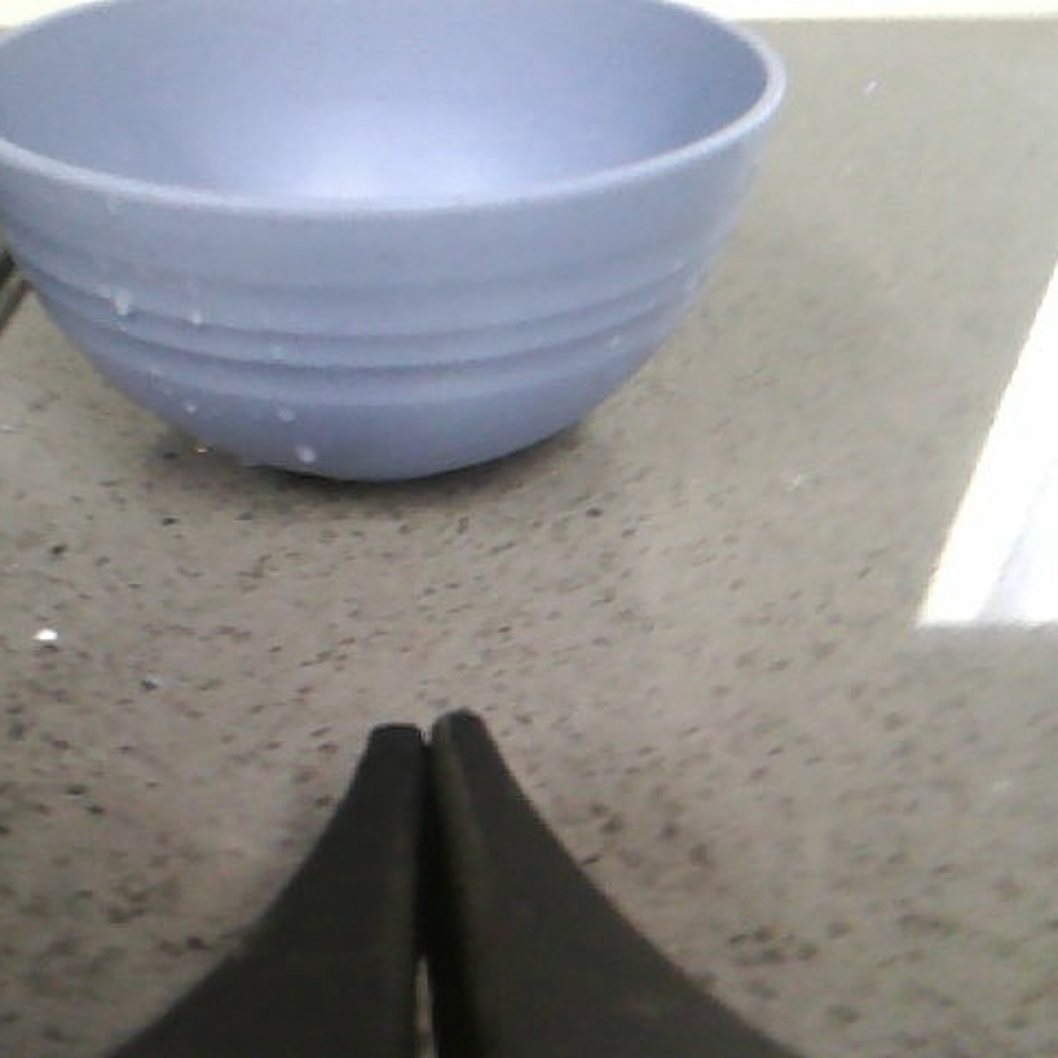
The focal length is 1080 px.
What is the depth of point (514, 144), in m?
0.268
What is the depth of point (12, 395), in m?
0.245
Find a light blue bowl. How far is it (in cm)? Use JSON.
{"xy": [362, 236], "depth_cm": 15.5}
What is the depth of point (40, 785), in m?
0.159
